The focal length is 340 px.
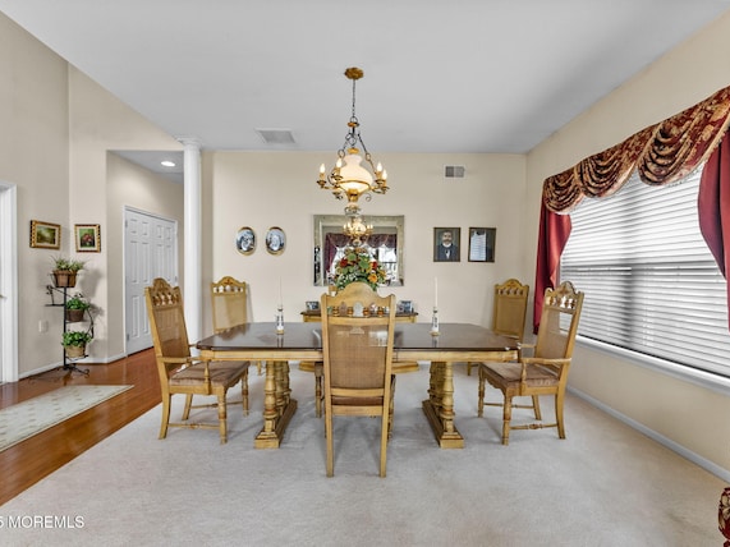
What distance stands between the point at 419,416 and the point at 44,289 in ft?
15.4

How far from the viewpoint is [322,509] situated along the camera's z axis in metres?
1.80

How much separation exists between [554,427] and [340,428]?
170 cm

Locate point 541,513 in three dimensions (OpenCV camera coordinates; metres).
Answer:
(0.91, 1.24, 1.77)

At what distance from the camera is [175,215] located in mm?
5974

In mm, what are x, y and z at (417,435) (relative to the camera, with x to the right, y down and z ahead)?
(399, 1233, 2615)

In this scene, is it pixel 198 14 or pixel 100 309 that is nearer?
pixel 198 14

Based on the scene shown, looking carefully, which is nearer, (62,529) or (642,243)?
(62,529)

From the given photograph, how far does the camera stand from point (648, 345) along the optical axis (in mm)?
2717

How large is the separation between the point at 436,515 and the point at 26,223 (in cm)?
518

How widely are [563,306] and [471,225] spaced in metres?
2.23

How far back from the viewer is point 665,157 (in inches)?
87.7

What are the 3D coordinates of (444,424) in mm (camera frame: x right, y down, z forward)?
(579, 1108, 2509)

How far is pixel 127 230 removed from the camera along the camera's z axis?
4927 mm

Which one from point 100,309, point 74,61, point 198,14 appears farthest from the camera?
point 100,309

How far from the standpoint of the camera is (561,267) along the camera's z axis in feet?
12.8

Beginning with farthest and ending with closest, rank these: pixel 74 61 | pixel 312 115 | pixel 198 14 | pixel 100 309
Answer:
pixel 100 309, pixel 312 115, pixel 74 61, pixel 198 14

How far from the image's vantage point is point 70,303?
4.17m

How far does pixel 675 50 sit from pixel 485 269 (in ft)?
9.19

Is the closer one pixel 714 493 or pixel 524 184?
pixel 714 493

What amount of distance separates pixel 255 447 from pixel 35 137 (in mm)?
4505

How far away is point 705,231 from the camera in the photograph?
201 cm

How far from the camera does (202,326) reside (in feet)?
15.0
